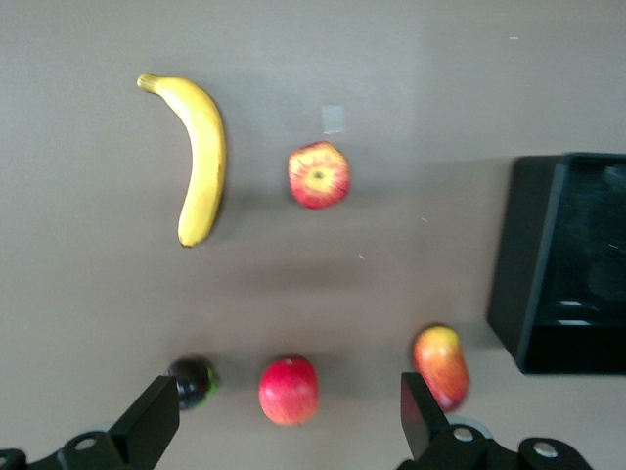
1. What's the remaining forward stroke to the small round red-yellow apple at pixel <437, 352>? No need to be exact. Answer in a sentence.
Measured along the approach axis, the fingertips are short of the small round red-yellow apple at pixel <437, 352> by 29 cm.
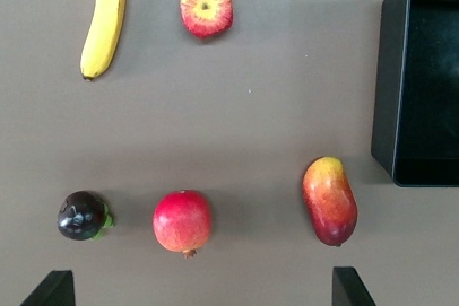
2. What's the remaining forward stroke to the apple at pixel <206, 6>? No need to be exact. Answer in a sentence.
Measured along the approach axis, the fingertips are short of the apple at pixel <206, 6> by 37 cm.
